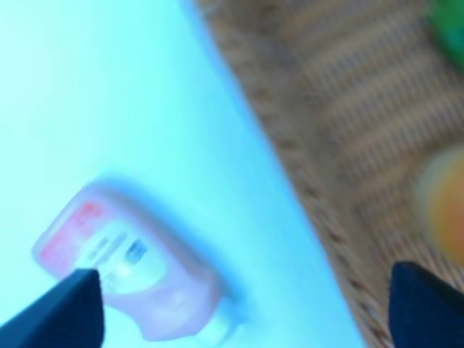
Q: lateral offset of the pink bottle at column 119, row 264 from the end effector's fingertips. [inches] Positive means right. -2.5
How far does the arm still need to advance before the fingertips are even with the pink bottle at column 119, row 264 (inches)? 3.9
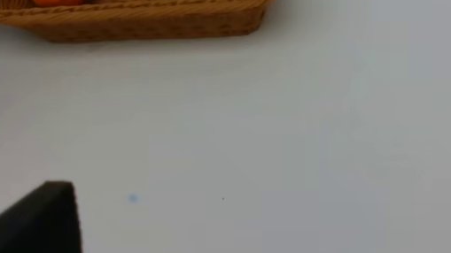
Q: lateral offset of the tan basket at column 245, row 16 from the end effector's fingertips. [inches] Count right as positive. -0.7
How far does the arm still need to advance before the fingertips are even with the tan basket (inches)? 15.6
